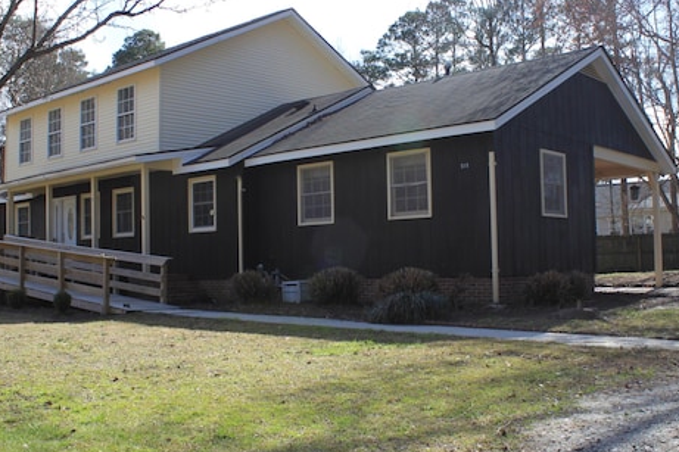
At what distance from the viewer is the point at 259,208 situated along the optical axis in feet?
56.1

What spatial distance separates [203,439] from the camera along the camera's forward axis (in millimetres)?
4856

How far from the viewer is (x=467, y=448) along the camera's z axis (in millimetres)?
4619

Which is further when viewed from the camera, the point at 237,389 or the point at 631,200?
the point at 631,200

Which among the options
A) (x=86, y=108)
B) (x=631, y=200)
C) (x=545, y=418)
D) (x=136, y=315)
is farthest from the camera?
(x=631, y=200)

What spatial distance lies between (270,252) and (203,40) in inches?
249

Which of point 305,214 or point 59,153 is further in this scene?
point 59,153

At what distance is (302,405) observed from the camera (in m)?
5.83

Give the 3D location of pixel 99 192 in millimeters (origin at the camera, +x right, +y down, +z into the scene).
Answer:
(-6537, -921, 20521)

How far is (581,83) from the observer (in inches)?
634

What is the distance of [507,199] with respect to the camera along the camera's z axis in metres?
13.6

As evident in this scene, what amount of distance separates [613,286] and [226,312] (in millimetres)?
10057

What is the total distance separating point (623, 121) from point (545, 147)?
13.8 feet

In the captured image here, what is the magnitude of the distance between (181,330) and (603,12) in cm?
1611

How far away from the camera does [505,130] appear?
1365 cm

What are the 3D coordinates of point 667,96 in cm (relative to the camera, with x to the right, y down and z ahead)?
(1090, -430, 2453)

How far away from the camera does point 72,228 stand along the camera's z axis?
21903mm

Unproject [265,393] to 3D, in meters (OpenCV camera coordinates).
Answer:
(-0.62, 1.42, 6.29)

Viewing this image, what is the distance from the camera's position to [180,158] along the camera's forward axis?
17.7m

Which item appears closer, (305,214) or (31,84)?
(305,214)

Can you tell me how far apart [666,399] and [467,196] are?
7.96 meters

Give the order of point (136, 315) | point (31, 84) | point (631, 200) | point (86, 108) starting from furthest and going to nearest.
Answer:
1. point (631, 200)
2. point (31, 84)
3. point (86, 108)
4. point (136, 315)

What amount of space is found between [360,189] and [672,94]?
16462mm
